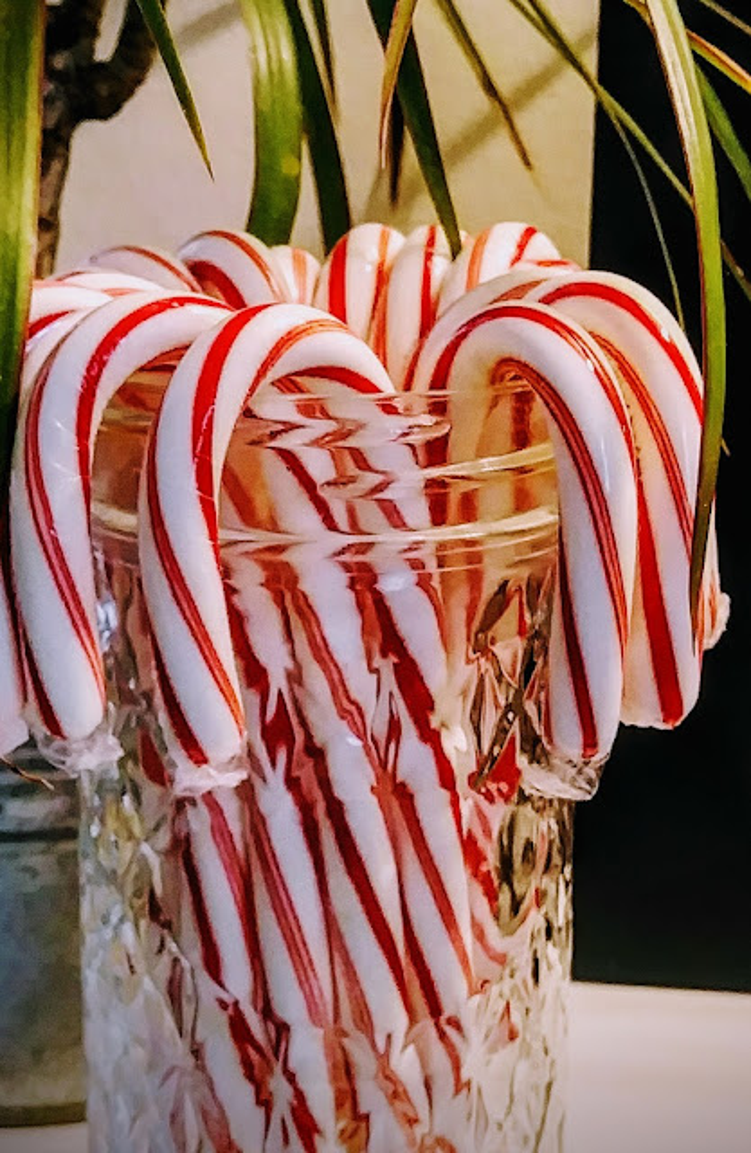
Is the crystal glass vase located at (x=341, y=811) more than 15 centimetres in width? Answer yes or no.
no
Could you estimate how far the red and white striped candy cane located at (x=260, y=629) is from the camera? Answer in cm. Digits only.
30.3
